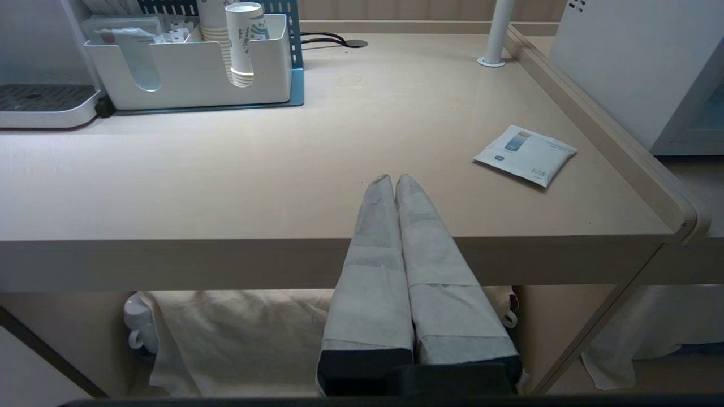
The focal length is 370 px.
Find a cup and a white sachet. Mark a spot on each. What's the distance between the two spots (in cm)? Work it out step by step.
Cup: at (245, 20), depth: about 52.2 cm
White sachet: at (529, 154), depth: about 48.9 cm
Gap in the image plane: about 43.5 cm
Depth gap = 52.2 - 48.9 = 3.3 cm
Distance = sqrt(gap in the image plane^2 + depth gap^2) = sqrt(43.5^2 + 3.3^2) = 43.6 cm
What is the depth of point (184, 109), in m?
0.584
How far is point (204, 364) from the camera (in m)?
0.731
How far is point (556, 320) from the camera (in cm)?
62.1
